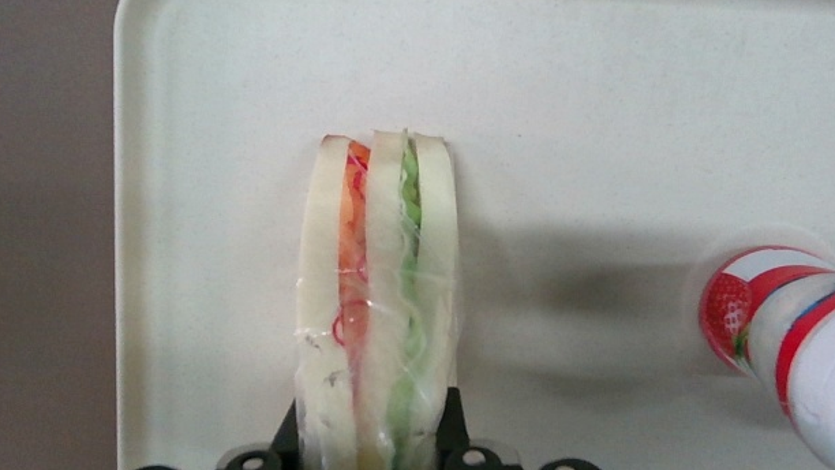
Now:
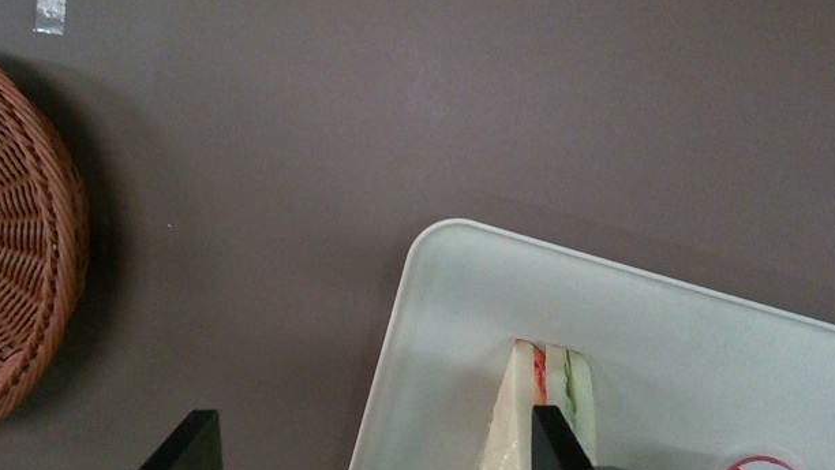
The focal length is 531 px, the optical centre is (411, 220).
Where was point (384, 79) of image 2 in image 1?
out of view
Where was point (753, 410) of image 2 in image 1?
[732, 172]
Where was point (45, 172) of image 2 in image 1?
out of view
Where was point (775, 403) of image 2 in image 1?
[766, 152]
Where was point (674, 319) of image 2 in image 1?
[573, 43]
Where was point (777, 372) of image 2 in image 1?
[759, 97]
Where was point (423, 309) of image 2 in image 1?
[173, 126]
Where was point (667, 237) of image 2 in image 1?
out of view
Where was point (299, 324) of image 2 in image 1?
[2, 201]
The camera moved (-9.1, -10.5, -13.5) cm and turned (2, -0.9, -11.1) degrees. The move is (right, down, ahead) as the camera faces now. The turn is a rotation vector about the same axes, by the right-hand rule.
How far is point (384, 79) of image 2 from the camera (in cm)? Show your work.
In image 1: out of view, so can't triangulate
Depth ≈ 33.8 cm
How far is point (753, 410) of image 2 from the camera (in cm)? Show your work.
In image 1: (732, 172)
Lens distortion: small
With the camera's turn undone = (732, 172) rotated by (-2, 0.9, 11.1) degrees = (745, 254)
Shift in y = 254 - 410 = -156 px
Pixels from centre = 254 - 220 = 34 px
Depth = (focal length · move down - pixels from centre · move ahead) / shift = (531 · (-10.5) - 34 · (-13.5)) / (-156) = (-5575.5 - (-459)) / (-156) = -5116.5 / (-156) = 32.8 cm
